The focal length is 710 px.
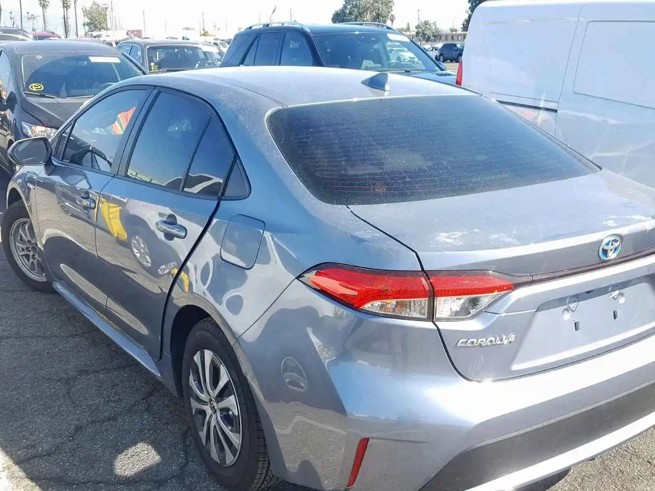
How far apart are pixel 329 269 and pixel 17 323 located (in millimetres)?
3176

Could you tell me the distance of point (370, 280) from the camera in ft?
7.18

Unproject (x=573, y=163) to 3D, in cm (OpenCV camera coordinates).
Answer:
(106, -35, 306)

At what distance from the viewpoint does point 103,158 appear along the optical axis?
12.6 feet

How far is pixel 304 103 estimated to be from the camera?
3039 millimetres

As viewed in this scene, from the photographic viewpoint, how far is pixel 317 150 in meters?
2.76

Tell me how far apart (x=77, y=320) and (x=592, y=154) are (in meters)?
3.87

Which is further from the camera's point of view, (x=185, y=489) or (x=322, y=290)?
(x=185, y=489)

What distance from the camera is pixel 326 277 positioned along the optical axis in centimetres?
228

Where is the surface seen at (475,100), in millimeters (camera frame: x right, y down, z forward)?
(718, -703, 3460)

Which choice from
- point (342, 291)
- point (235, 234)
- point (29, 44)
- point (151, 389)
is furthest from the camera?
point (29, 44)

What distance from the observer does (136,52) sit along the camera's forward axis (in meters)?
14.2

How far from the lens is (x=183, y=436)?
3.38 m

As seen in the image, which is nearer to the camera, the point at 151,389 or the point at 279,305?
the point at 279,305

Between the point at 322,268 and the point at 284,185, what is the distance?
44 cm

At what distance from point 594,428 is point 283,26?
751cm

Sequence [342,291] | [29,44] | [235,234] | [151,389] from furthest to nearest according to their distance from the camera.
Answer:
[29,44], [151,389], [235,234], [342,291]

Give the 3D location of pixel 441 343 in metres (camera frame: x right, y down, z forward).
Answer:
(0.35, 0.30, 2.18)

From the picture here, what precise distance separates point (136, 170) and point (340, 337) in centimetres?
170

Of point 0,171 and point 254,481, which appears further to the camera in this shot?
point 0,171

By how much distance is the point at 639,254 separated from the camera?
2479mm

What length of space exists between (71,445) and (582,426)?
2.24 m

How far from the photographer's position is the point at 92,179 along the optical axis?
3.83 metres
